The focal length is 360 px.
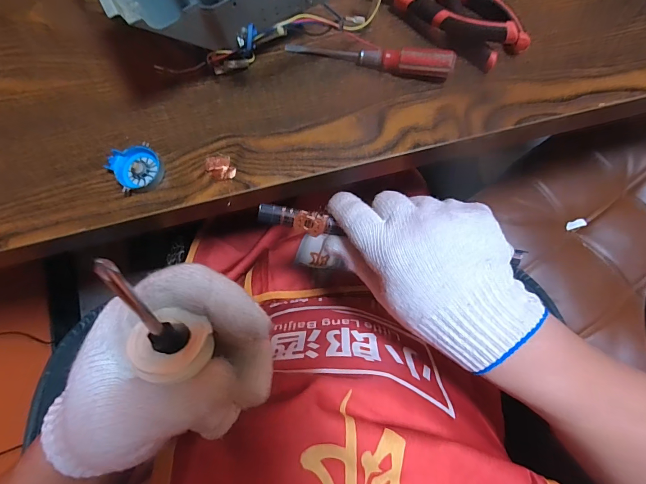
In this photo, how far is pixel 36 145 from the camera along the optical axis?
329 millimetres

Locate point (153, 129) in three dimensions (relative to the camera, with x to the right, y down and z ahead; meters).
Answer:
(-0.156, -0.104, 0.331)

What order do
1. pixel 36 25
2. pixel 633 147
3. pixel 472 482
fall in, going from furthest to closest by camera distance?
pixel 633 147 > pixel 36 25 > pixel 472 482

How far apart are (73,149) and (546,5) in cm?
47.0

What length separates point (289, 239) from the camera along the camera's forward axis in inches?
20.23

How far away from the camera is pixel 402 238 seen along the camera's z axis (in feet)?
0.779

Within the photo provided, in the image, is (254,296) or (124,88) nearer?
(124,88)

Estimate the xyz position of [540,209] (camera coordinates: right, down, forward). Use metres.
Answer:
(0.367, -0.054, 0.604)

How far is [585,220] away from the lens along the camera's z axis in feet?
2.018

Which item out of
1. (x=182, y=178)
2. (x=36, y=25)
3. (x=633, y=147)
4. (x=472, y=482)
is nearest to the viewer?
(x=472, y=482)

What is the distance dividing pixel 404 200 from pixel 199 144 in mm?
193

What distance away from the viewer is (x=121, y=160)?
12.50 inches

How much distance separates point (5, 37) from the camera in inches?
13.87

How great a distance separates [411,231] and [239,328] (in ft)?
0.427

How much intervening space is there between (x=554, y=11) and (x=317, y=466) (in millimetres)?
445

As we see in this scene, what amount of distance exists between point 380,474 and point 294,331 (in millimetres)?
151

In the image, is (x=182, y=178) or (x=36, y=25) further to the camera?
(x=36, y=25)

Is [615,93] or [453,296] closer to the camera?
[453,296]

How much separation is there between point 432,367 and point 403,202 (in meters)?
0.168

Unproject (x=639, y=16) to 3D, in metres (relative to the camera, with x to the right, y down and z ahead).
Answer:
(0.302, -0.216, 0.342)

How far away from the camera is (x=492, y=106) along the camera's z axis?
328 millimetres

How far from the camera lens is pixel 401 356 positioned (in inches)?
12.47

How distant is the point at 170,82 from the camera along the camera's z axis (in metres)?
0.338
